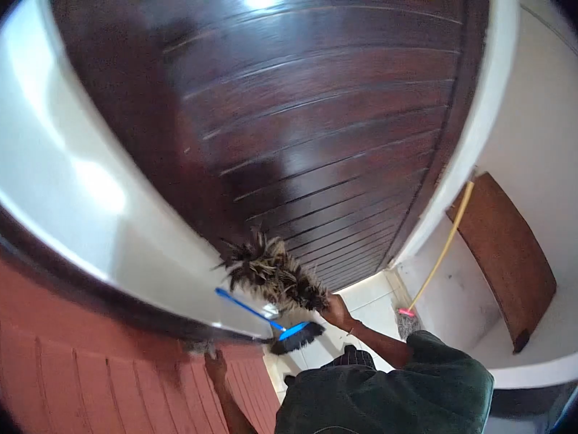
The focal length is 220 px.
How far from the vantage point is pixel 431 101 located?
1.375 feet

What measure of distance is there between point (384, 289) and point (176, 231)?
155.1cm

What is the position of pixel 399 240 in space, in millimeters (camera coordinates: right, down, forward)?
(628, 135, 1154)

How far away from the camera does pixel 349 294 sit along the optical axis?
5.583 feet

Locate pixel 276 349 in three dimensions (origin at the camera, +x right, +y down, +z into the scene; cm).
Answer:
(-9.2, 98.5, 143.6)

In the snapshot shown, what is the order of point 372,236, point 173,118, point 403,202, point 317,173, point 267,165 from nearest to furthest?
point 173,118 → point 267,165 → point 317,173 → point 403,202 → point 372,236

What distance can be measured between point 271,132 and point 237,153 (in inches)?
2.91

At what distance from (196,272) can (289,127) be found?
1.676 feet

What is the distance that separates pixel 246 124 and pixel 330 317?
501 millimetres

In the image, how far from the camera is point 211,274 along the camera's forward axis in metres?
0.704

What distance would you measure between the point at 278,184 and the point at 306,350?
1396 millimetres

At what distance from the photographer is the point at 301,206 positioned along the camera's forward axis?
599 millimetres

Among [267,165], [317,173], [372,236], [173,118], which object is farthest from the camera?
[372,236]

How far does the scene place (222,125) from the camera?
33.3cm

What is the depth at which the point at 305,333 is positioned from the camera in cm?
142.2

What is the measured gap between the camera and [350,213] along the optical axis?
0.706 m

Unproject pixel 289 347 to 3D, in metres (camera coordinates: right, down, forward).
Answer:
(0.008, 0.946, 1.418)

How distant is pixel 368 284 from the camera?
5.289 feet

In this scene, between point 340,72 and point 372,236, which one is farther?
point 372,236

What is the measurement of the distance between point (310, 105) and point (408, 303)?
1568 millimetres

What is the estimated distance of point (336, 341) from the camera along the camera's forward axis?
138.9cm

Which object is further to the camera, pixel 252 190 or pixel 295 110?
pixel 252 190
